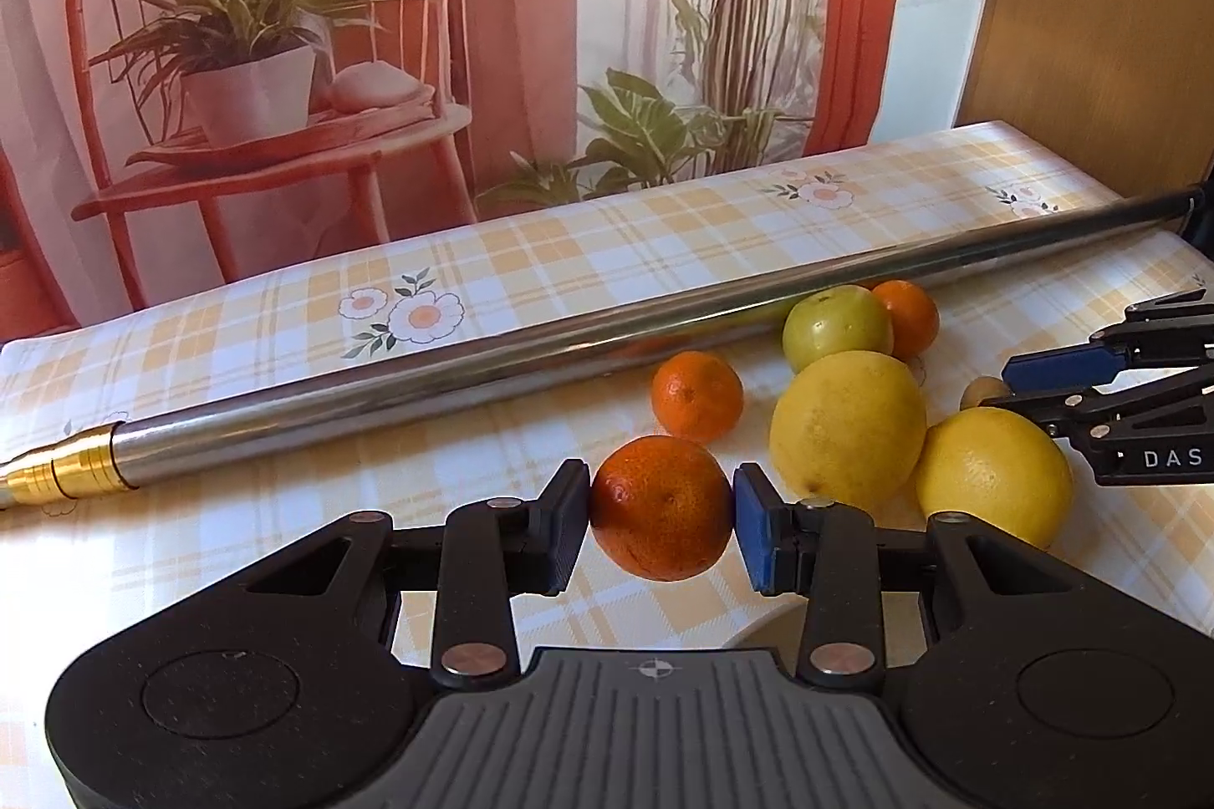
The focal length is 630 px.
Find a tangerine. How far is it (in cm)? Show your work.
Position in the image: (661, 499)
Endpoints: (660, 435), (660, 581)
Span in pixels = 581 − 435 = 146 px
Real span ≈ 3.5 cm
Distance = focal length × real span / span in pixels = 630 × 3.5 / 146 = 15.1 cm
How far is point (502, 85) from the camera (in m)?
0.583
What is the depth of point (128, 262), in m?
0.509
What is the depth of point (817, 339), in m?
0.244
